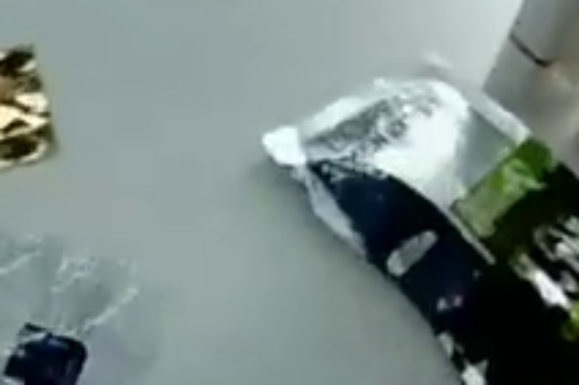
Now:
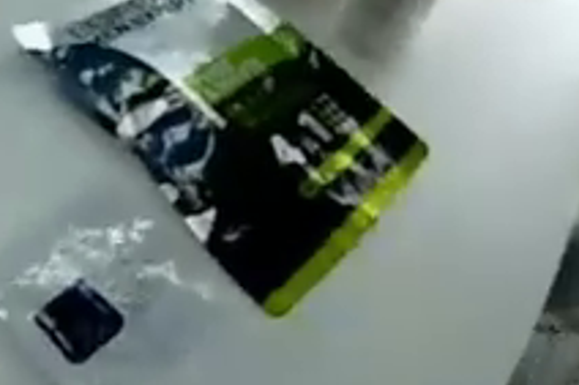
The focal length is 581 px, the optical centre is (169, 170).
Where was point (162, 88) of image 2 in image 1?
[428, 216]
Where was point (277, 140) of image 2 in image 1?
[541, 278]
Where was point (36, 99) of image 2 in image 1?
[290, 223]
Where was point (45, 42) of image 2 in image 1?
[297, 154]
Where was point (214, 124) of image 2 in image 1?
[483, 259]
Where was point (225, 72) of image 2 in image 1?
[487, 199]
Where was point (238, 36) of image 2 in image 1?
[492, 153]
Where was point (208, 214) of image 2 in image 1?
[479, 365]
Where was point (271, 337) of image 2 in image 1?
out of view
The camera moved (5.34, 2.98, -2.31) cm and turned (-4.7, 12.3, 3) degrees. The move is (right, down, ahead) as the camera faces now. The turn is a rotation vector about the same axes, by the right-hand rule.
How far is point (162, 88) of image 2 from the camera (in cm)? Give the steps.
Same point in image 1: (428, 216)
Lens distortion: too large to triangulate
Depth by eye ~ 23.7 cm
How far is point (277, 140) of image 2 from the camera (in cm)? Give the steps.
Same point in image 1: (541, 278)
Lens distortion: too large to triangulate
Depth by eye ~ 23.5 cm
